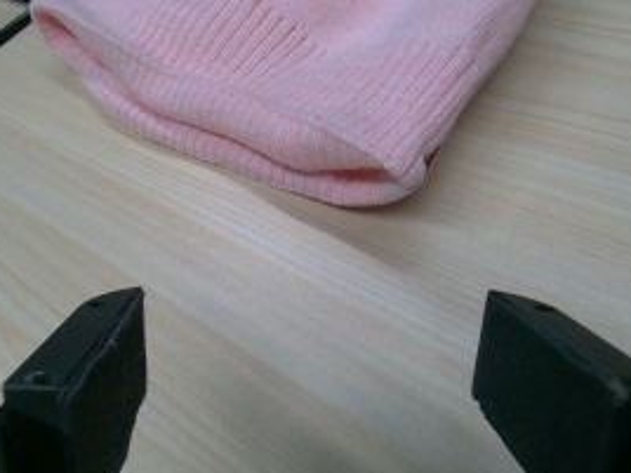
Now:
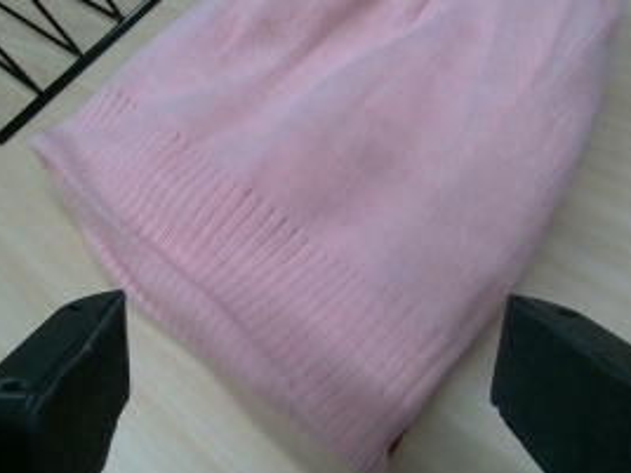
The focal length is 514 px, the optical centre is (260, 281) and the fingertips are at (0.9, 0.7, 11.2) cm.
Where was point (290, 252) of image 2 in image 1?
[302, 55]
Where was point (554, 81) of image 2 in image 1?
out of view
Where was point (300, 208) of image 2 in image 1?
[308, 15]
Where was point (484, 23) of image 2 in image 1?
out of view
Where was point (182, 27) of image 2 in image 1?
out of view
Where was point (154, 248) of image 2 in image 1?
[166, 66]
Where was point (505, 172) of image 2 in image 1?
out of view
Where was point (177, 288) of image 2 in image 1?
[192, 95]
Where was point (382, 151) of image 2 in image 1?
out of view
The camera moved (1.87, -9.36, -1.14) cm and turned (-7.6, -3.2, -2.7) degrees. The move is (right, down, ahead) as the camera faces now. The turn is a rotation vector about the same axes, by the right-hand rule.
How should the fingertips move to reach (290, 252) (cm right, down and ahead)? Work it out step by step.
Match in image 1: (302, 55)
Lens distortion: small
Corrected for the turn = (302, 55) rotated by (7.6, 3.2, 2.7) degrees = (348, -31)
Shift in y = -31 - 252 = -283 px
Pixels from centre = -31 - 281 = -312 px
Depth = (focal length * move down - pixels from centre * move ahead) / shift = (514 * (-9.36) - (-312) * (-1.14)) / (-283) = (-4811.04 - 355.68) / (-283) = -5166.72 / (-283) = 18.3 cm
Right of the camera = (x - centre x) * depth / focal length = (290 - 260) * 18.3 / 514 = 1.1 cm
Down from the camera = (y - centre y) * depth / focal length = (252 - 281) * 18.3 / 514 = -1.0 cm
Offset = (right, down, depth) - fingertips = (1.1, -1.0, 18.3) - (0.9, 0.7, 11.2) = (0.2, -1.7, 7.1) cm
Would the fingertips close on that exact spot? no
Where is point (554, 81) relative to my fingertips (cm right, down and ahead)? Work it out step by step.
Match in image 1: out of view, so can't triangulate
Depth ~ 17.1 cm
Right of the camera ~ 9.9 cm
Down from the camera ~ -6.8 cm
Offset = (right, down, depth) - fingertips = (9.9, -6.8, 17.1) - (0.9, 0.7, 11.2) = (9.0, -7.5, 5.9) cm
Would the fingertips close on that exact spot? no
